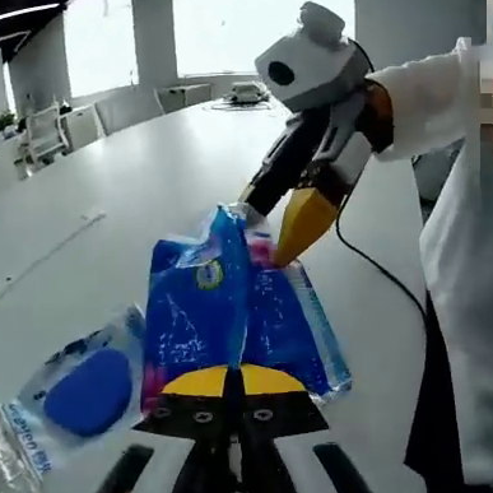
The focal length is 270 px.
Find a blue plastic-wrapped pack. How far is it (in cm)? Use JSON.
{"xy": [222, 307], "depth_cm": 13.4}
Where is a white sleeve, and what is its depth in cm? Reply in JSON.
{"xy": [421, 115], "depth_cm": 18.0}
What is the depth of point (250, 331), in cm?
12.5
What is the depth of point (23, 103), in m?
3.611
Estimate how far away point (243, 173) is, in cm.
59.5
